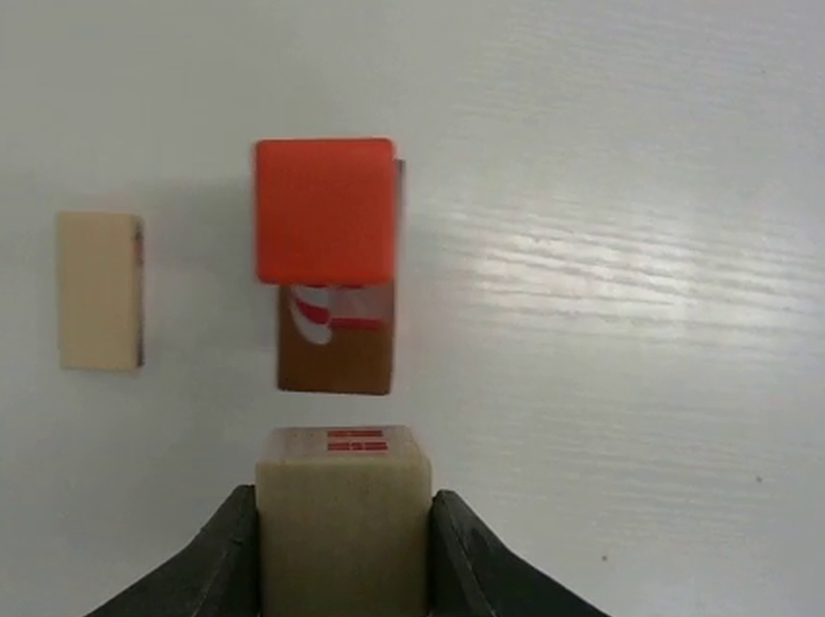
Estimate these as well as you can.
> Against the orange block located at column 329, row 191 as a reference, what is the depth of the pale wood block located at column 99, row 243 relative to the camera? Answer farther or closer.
farther
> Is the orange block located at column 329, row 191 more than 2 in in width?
no
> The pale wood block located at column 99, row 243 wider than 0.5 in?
yes
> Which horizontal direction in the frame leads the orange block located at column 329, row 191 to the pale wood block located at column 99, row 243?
left
